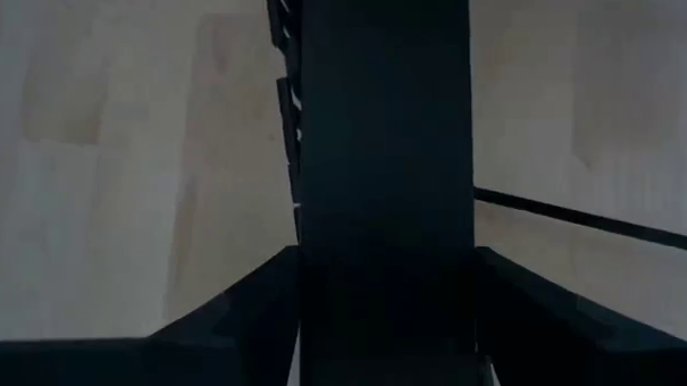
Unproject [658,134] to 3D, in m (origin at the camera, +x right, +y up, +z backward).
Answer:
(0.140, 0.026, -0.159)

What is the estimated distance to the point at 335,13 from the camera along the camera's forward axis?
0.111 m

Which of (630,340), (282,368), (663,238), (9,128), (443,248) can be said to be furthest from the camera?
(9,128)

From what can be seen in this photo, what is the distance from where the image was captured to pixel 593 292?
0.153 meters

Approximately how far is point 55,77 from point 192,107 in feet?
0.244

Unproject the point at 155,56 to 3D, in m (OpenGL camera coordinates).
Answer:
(-0.093, 0.068, -0.185)

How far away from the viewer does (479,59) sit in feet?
0.560

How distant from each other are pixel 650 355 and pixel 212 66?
0.622 ft

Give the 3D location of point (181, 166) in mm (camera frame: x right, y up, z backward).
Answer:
(-77, 13, -177)

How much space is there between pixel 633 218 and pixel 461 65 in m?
0.114

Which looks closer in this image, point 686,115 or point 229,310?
point 229,310

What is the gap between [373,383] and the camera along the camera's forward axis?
9.6cm

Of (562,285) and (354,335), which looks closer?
(354,335)

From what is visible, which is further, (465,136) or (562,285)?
(562,285)

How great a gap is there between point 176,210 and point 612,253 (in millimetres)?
196

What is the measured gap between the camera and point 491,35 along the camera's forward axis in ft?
0.563

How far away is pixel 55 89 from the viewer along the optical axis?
7.38 inches

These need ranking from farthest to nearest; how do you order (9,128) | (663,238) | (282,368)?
(9,128)
(663,238)
(282,368)

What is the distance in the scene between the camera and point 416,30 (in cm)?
10.9

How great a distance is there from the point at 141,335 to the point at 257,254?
2.55 inches

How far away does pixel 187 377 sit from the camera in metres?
0.043

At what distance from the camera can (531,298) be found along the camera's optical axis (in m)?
0.071

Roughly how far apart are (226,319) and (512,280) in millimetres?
59
